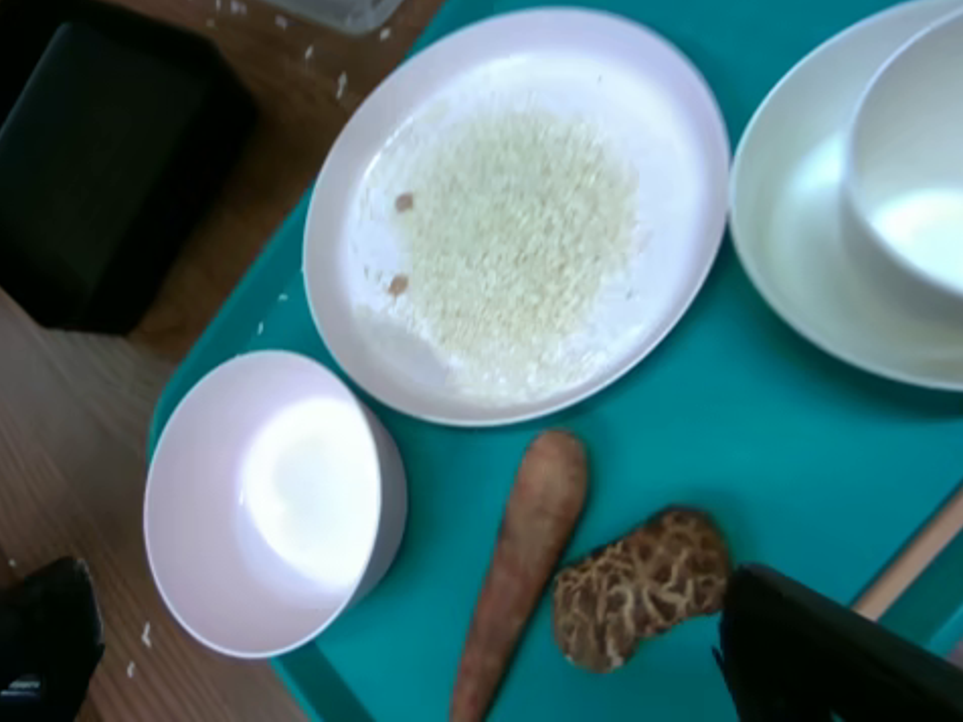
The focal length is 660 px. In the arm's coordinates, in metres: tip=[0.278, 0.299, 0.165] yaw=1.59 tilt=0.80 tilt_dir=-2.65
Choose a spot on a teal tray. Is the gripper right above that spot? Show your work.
Teal tray: at (743, 429)
Where the gripper would land: (590, 561)
Offset right in the picture: about 0.052 m
Offset up in the picture: about 0.045 m
Picture right, in the arm's axes = (cos(yaw), sin(yaw)) = (cos(1.59), sin(1.59)) = (-0.019, 1.000)
Picture up, in the arm's axes = (-sin(yaw), cos(yaw)) = (-1.000, -0.019)
Move = offset right * picture right + offset up * picture up = 0.052 * (-0.019, 1.000) + 0.045 * (-1.000, -0.019) = (-0.046, 0.051) m
Target = tip + move = (0.278, 0.299) + (-0.046, 0.051) = (0.232, 0.350) m
Distance to move = sqrt((-0.046)^2 + 0.051^2) = 0.069 m
Lined up (within 0.02 m)? 0.069 >= 0.02, so no
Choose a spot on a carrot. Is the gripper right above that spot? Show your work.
Carrot: at (549, 488)
Where the gripper would land: (590, 561)
Offset right in the picture: about -0.013 m
Offset up in the picture: about 0.024 m
Picture right, in the arm's axes = (cos(yaw), sin(yaw)) = (cos(1.59), sin(1.59)) = (-0.019, 1.000)
Picture up, in the arm's axes = (-sin(yaw), cos(yaw)) = (-1.000, -0.019)
Move = offset right * picture right + offset up * picture up = -0.013 * (-0.019, 1.000) + 0.024 * (-1.000, -0.019) = (-0.024, -0.013) m
Target = tip + move = (0.278, 0.299) + (-0.024, -0.013) = (0.254, 0.286) m
Distance to move = sqrt((-0.024)^2 + (-0.013)^2) = 0.027 m
Lined up (within 0.02 m)? 0.027 >= 0.02, so no
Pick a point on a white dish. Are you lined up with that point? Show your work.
White dish: at (276, 502)
Where the gripper would land: (590, 561)
Offset right in the picture: about -0.148 m
Offset up in the picture: about 0.023 m
Picture right, in the arm's axes = (cos(yaw), sin(yaw)) = (cos(1.59), sin(1.59)) = (-0.019, 1.000)
Picture up, in the arm's axes = (-sin(yaw), cos(yaw)) = (-1.000, -0.019)
Move = offset right * picture right + offset up * picture up = -0.148 * (-0.019, 1.000) + 0.023 * (-1.000, -0.019) = (-0.020, -0.148) m
Target = tip + move = (0.278, 0.299) + (-0.020, -0.148) = (0.258, 0.151) m
Distance to move = sqrt((-0.020)^2 + (-0.148)^2) = 0.149 m
Lined up (within 0.02 m)? 0.149 >= 0.02, so no
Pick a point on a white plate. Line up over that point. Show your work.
White plate: at (577, 63)
Where the gripper would land: (590, 561)
Offset right in the picture: about 0.007 m
Offset up in the picture: about 0.204 m
Picture right, in the arm's axes = (cos(yaw), sin(yaw)) = (cos(1.59), sin(1.59)) = (-0.019, 1.000)
Picture up, in the arm's axes = (-sin(yaw), cos(yaw)) = (-1.000, -0.019)
Move = offset right * picture right + offset up * picture up = 0.007 * (-0.019, 1.000) + 0.204 * (-1.000, -0.019) = (-0.204, 0.003) m
Target = tip + move = (0.278, 0.299) + (-0.204, 0.003) = (0.074, 0.302) m
Distance to move = sqrt((-0.204)^2 + 0.003^2) = 0.204 m
Lined up to begin with (within 0.02 m)? 0.204 >= 0.02, so no
